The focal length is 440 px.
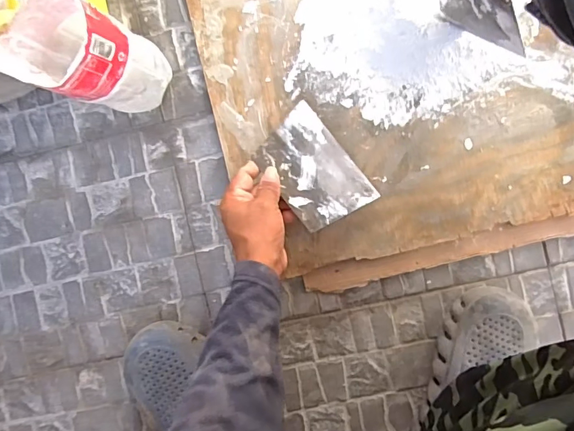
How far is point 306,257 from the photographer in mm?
579

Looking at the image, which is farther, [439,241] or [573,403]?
[439,241]

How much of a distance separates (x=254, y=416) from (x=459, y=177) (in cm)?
36.4

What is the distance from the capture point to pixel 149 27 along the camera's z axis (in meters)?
0.605

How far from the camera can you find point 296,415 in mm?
620

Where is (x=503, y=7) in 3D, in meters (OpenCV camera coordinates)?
(0.207, -0.199, 0.394)

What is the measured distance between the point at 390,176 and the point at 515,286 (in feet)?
0.718

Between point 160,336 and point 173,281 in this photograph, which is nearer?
point 160,336

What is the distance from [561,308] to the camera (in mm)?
557

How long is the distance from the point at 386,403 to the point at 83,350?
43.2cm

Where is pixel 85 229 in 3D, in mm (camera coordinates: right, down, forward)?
(-282, 18, 644)

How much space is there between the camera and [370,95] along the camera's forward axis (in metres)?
0.550

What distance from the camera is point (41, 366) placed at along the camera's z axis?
0.669m

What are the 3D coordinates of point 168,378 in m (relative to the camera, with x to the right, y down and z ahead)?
(-0.145, 0.202, 0.570)

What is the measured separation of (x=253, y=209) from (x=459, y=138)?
27.9cm

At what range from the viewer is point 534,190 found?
528mm

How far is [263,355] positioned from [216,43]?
1.306 ft

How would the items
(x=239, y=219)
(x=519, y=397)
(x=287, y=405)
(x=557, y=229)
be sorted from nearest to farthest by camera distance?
(x=519, y=397) < (x=239, y=219) < (x=557, y=229) < (x=287, y=405)

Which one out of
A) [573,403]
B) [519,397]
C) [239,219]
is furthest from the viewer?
[239,219]

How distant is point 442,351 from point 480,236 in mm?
152

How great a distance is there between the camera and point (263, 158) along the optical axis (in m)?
0.523

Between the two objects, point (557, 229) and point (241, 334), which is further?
point (557, 229)

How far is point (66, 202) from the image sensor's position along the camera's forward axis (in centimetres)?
64.6
